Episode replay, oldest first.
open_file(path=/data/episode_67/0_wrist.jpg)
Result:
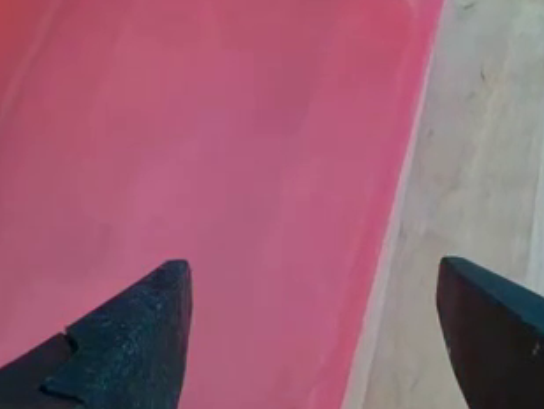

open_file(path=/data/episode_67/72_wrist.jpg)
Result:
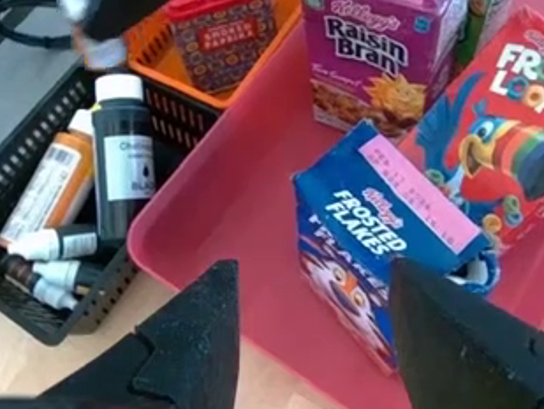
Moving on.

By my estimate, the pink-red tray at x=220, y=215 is 34.7 cm from the camera.
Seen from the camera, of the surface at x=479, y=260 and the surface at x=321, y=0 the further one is the surface at x=321, y=0.
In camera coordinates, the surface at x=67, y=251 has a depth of 31.7 cm.
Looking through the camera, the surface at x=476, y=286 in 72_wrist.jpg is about 20.1 cm away.
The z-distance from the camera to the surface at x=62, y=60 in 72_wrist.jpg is 151.4 cm.
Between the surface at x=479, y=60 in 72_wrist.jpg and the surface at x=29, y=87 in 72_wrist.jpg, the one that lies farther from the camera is the surface at x=29, y=87 in 72_wrist.jpg.
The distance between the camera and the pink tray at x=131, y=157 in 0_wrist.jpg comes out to 24.0 cm.
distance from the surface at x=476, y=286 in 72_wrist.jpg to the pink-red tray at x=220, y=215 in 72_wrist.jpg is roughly 17.9 cm
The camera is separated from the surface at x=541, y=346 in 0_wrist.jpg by 7.4 cm.
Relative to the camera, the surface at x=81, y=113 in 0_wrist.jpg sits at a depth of 24.9 cm.
